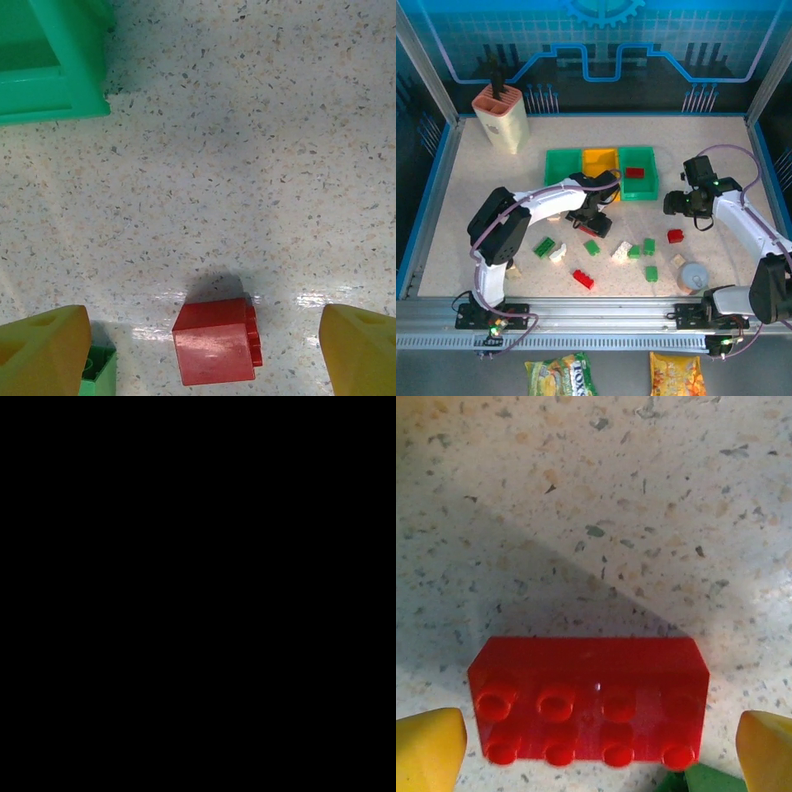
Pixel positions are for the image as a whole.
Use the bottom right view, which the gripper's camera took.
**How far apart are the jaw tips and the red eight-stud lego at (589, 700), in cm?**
Something like 1.0cm.

